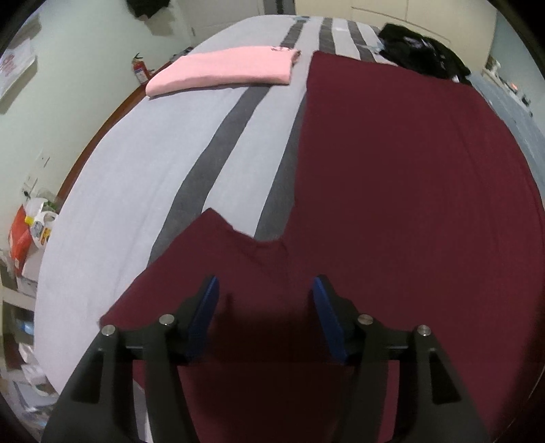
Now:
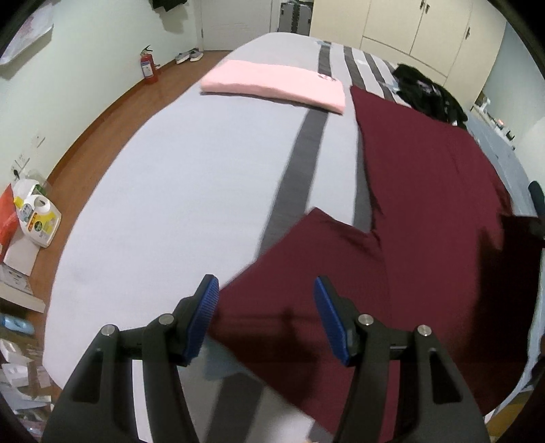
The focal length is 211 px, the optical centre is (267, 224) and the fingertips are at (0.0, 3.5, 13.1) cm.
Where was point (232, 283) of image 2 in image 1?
[123, 298]
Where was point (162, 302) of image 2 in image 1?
[92, 307]
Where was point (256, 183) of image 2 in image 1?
[162, 188]
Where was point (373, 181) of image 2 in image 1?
[301, 162]
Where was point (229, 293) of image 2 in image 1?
[120, 307]
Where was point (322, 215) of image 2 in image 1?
[214, 219]
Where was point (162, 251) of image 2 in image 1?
[90, 262]
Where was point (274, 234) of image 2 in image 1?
[163, 245]
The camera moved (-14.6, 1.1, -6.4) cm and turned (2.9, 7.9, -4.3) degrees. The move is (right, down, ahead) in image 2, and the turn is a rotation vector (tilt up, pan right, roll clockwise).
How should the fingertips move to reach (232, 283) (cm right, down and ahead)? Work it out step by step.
Same point in image 1: (123, 298)
Lens distortion: too large to triangulate
Depth by eye ~ 21.4 cm
Right of the camera ~ -3.7 cm
Down from the camera ~ 6.2 cm
Offset = (right, down, depth) - fingertips = (-3.7, 6.2, 21.4) - (0.0, 3.5, 13.1) = (-3.7, 2.7, 8.3) cm
Would closing now pinch that exact spot? no
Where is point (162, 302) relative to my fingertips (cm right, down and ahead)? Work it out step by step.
Same point in image 1: (92, 307)
Lens distortion: too large to triangulate
Depth by eye ~ 20.7 cm
Right of the camera ~ -12.0 cm
Down from the camera ~ 8.8 cm
Offset = (right, down, depth) - fingertips = (-12.0, 8.8, 20.7) - (0.0, 3.5, 13.1) = (-12.0, 5.3, 7.6) cm
Would closing now pinch that exact spot? no
